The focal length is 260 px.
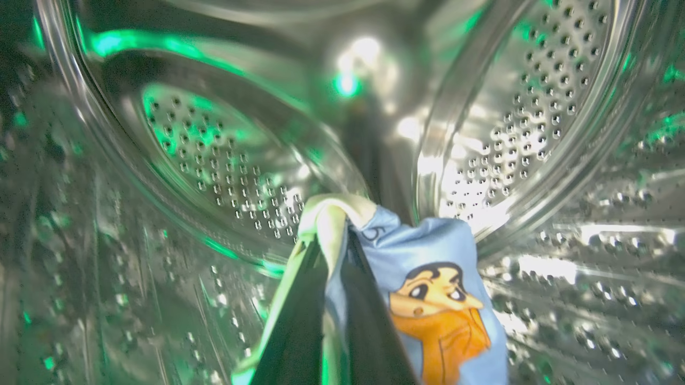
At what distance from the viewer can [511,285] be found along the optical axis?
0.900 ft

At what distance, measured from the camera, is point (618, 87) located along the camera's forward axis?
0.199 m

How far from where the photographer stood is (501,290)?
27.6cm

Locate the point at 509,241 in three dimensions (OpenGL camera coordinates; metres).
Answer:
(0.182, -0.061, -0.278)

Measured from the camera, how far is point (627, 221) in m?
0.210

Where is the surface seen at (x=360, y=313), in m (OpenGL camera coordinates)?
(0.005, -0.030, -0.062)

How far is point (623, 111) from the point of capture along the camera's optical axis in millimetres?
202

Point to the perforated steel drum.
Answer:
(214, 161)

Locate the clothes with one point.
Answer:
(427, 289)

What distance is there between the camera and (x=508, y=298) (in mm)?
270

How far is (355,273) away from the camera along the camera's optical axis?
0.071 m

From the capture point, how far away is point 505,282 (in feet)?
0.913
